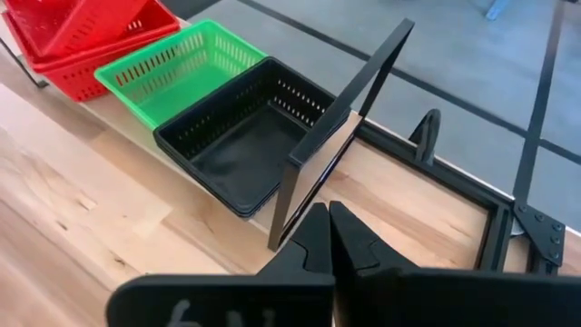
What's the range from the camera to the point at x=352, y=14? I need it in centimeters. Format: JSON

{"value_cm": 222.8}

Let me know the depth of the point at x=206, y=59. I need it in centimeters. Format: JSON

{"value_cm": 38.9}

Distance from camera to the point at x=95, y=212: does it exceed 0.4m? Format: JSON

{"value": false}

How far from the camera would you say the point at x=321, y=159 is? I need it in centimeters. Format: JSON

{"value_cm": 34.1}

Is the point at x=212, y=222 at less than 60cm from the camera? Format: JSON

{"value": true}

